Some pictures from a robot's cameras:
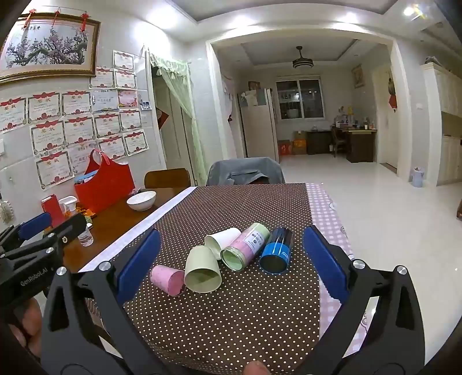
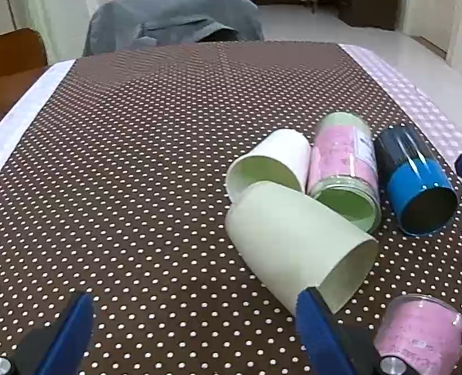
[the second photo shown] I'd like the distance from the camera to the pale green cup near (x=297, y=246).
0.8 feet
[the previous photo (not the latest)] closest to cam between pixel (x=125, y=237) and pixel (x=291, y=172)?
pixel (x=125, y=237)
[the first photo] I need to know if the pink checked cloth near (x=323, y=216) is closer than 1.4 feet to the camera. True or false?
false
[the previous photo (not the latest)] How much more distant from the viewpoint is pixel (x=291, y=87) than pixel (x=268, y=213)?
13.3 feet
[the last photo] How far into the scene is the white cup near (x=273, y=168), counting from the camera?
1.0 feet
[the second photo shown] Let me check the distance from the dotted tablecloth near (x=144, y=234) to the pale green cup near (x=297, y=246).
0.5 feet
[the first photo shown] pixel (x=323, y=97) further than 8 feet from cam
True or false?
true
